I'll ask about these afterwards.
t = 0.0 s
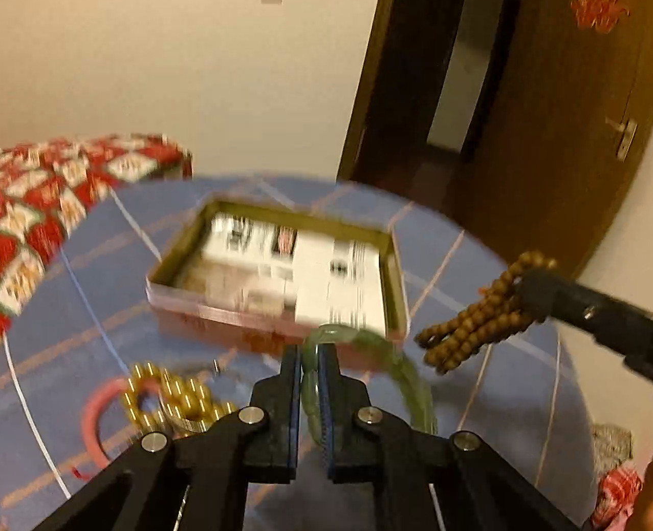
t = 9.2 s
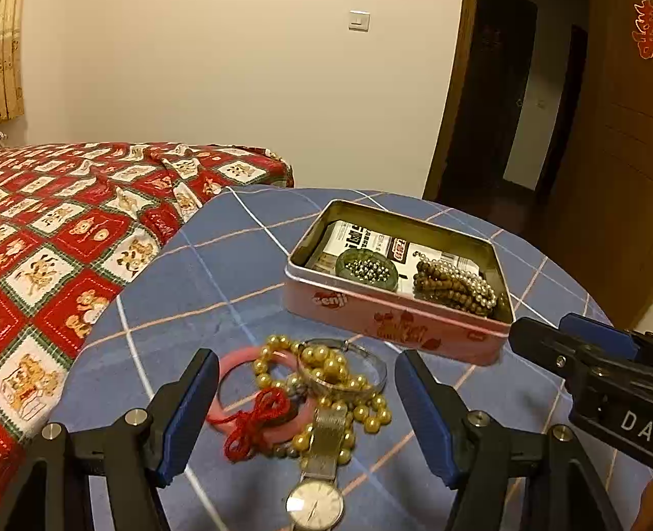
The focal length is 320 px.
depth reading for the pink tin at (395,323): 24.2cm.
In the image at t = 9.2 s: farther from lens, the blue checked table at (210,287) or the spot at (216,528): The blue checked table at (210,287).
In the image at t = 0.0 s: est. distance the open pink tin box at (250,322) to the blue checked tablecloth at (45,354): 17.4cm.
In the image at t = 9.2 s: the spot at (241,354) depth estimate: 21.9cm.
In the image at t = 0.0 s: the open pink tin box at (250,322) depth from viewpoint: 21.1cm.
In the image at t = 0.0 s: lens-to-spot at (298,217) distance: 32.9cm.
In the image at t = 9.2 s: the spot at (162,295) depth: 24.6cm.
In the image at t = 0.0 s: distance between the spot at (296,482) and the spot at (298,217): 24.9cm.
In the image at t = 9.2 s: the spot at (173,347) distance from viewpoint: 20.7cm.
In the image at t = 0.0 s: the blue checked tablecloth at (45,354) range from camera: 16.5cm.
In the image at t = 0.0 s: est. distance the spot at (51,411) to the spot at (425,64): 323.8cm.
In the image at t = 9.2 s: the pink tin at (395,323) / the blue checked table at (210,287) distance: 16.1cm.
